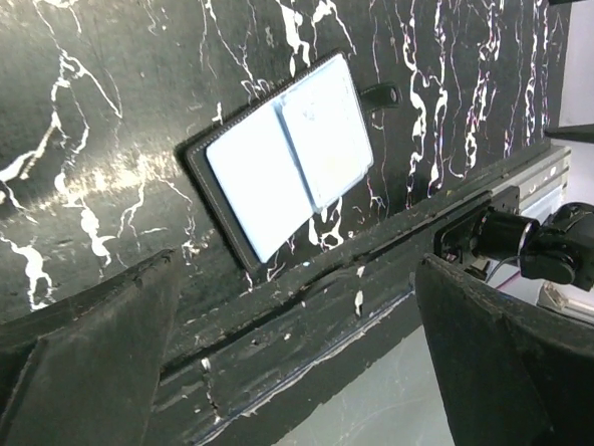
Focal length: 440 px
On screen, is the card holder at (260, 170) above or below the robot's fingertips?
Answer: Above.
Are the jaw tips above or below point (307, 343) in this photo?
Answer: Above.
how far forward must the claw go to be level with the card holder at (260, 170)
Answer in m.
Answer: 0.128 m.
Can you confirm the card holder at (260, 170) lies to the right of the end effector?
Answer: No.
